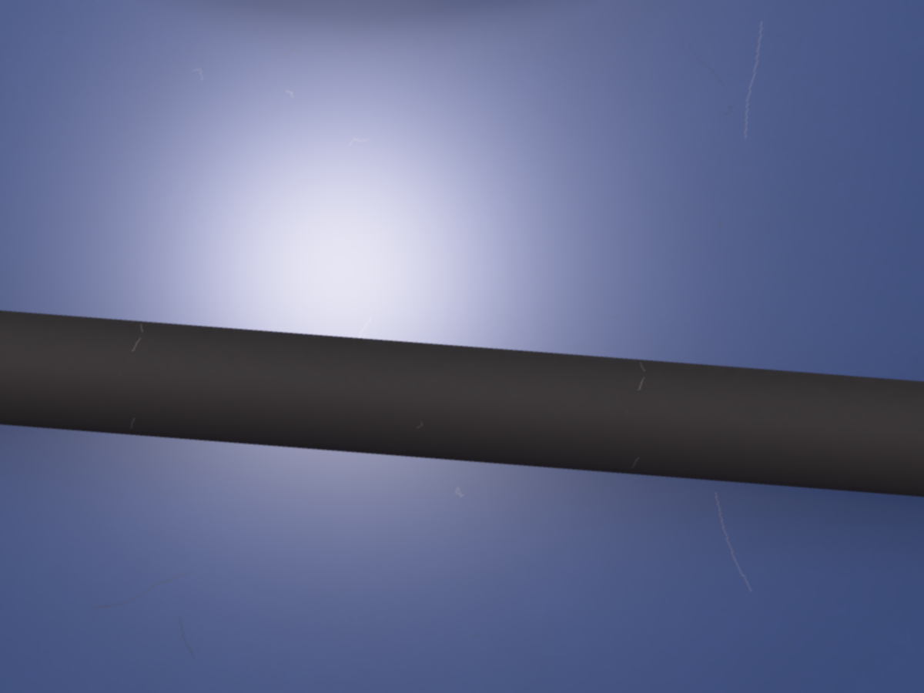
Estimate depth: the spot at (586, 486). I need it in mm. Use a full sentence.
Along the camera's viewing axis, the spot at (586, 486) is 481 millimetres out.
Depth reading at the spot at (531, 242)? I need it in mm. Use a full sentence.
The spot at (531, 242) is at a depth of 486 millimetres.
what depth is the spot at (896, 412) at
I need it in mm. Use a full sentence.
From the lens, the spot at (896, 412) is about 456 millimetres away.
distance from camera to the spot at (567, 355)? I need it in mm. Use a full sentence.
The z-distance from the camera to the spot at (567, 355) is 468 millimetres.
For this image, determine the depth of the spot at (219, 359). I need it in mm. Use a full sentence.
The spot at (219, 359) is at a depth of 460 millimetres.
Give the depth of the spot at (525, 390) relative to the camera. I need it in mm. Use a full sentence.
As far as I can tell, the spot at (525, 390) is 458 millimetres from the camera.
